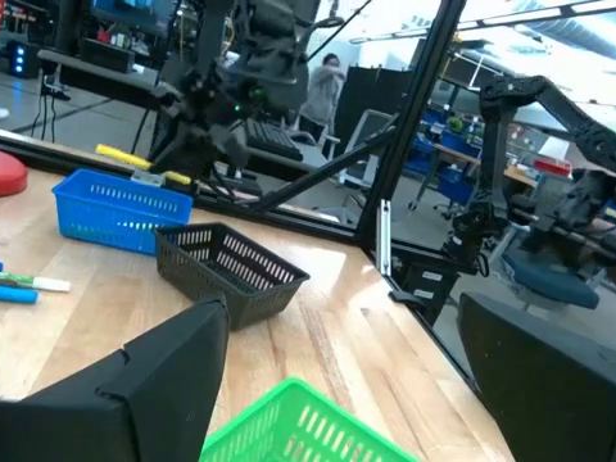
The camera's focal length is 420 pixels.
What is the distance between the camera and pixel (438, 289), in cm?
Estimated at 87.8cm.
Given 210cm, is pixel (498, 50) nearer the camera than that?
no
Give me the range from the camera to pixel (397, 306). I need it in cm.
It's roughly 61.7cm from the lens.
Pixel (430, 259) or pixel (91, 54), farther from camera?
pixel (91, 54)
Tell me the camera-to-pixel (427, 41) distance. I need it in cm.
72.6cm or so.
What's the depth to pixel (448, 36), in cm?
Looks like 71.8cm.
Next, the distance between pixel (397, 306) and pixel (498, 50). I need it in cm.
Looks like 433.1cm.
